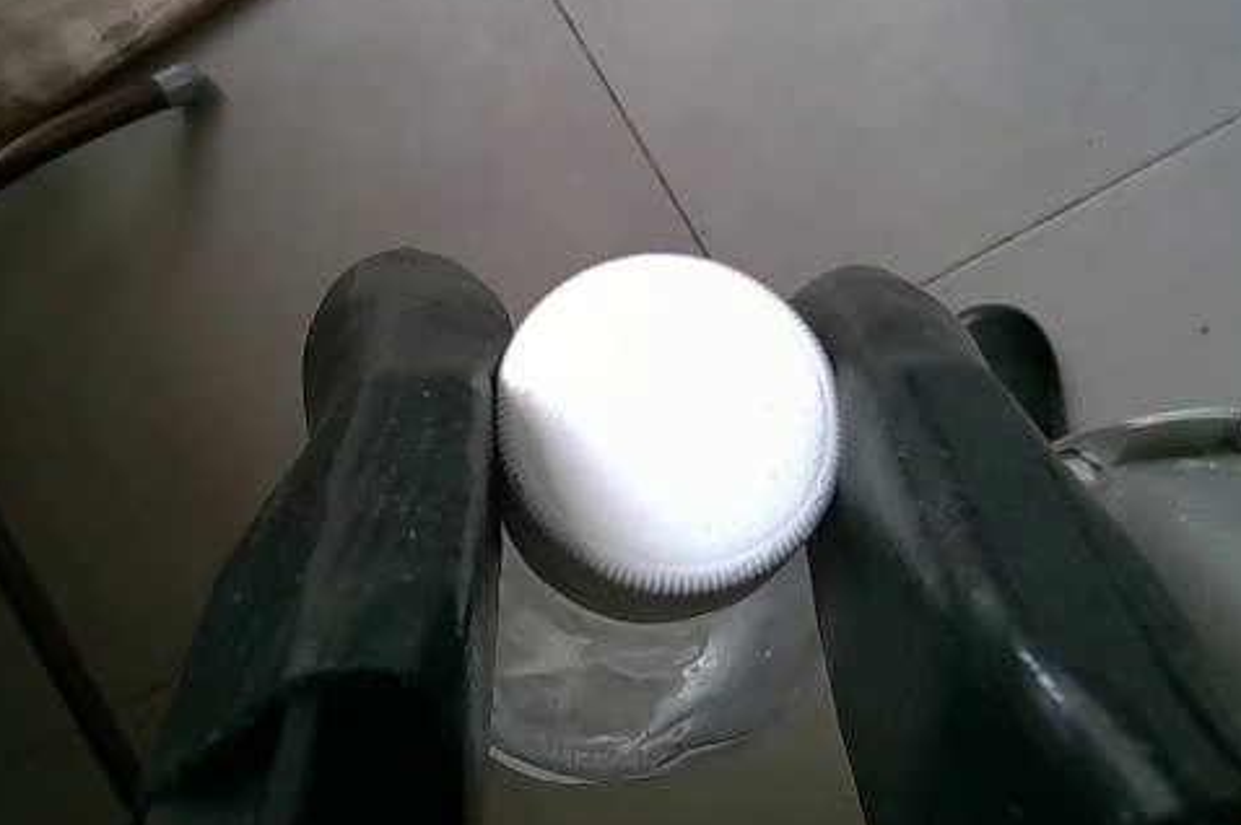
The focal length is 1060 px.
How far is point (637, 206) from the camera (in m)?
0.657
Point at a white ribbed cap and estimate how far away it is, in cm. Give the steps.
Location: (665, 400)
Edges: (668, 255), (668, 592)
Apparent span = 592 − 255 = 337 px
Real span ≈ 2.7 cm
Depth = focal length × real span ÷ apparent span = 1060 × 2.7 ÷ 337 = 8.5 cm
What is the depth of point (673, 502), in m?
0.076
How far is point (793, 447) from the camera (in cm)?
7.8
